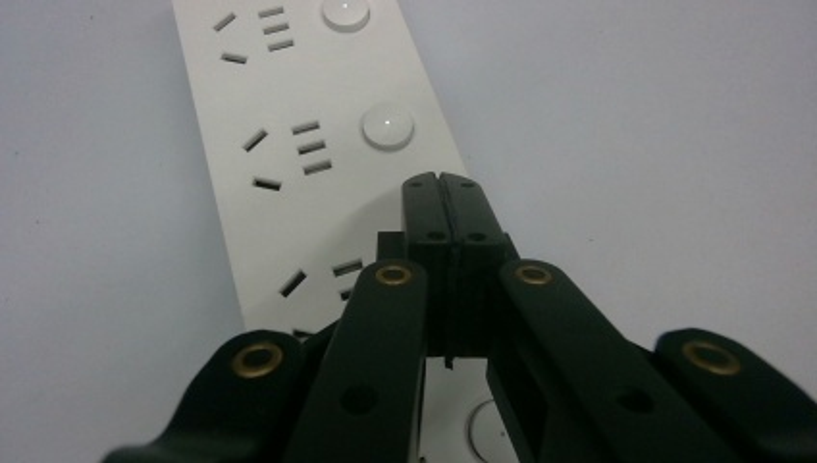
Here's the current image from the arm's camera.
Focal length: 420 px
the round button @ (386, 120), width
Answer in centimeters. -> Around 1.4 centimeters.
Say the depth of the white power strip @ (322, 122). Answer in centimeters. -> Around 11.9 centimeters.
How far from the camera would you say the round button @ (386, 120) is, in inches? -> Around 4.7 inches.
